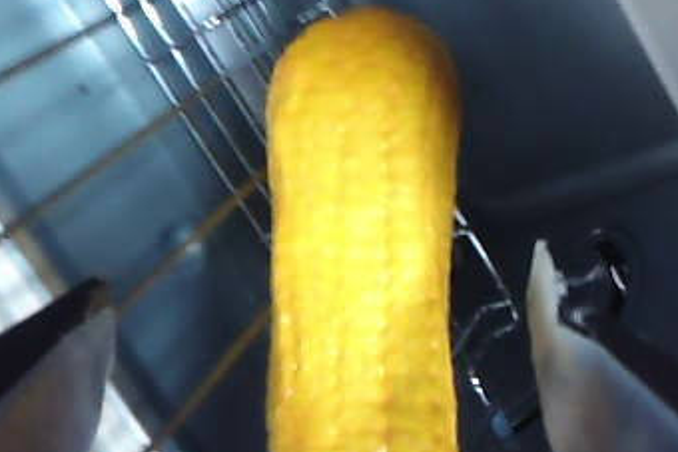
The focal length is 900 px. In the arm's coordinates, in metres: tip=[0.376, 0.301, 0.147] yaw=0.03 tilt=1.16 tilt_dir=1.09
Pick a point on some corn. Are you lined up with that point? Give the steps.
Corn: at (363, 291)
Going straight down, the gripper lands at: (328, 302)
Error right in the picture ≈ 0.008 m
Error up in the picture ≈ 0.004 m
Picture right, in the arm's axes = (cos(yaw), sin(yaw)) = (cos(0.03), sin(0.03)) = (1.000, 0.030)
Picture up, in the arm's axes = (-sin(yaw), cos(yaw)) = (-0.030, 1.000)
Move = error right * picture right + error up * picture up = 0.008 * (1.000, 0.030) + 0.004 * (-0.030, 1.000) = (0.008, 0.004) m
New position = tip + move = (0.376, 0.301) + (0.008, 0.004) = (0.384, 0.305) m
Distance to move = sqrt(0.008^2 + 0.004^2) = 0.009 m
Lined up (within 0.02 m)? 0.009 < 0.02, so yes
